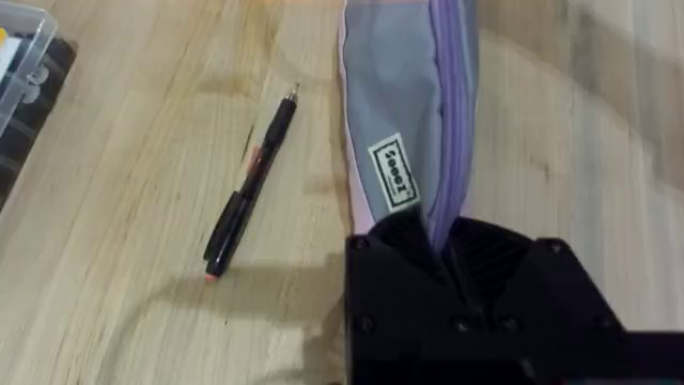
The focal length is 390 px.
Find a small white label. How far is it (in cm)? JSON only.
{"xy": [388, 153], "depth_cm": 21.0}
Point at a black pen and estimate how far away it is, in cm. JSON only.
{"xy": [233, 218], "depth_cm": 24.3}
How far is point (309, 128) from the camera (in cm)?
27.4
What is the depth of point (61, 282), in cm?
23.2
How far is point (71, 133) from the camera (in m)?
0.263
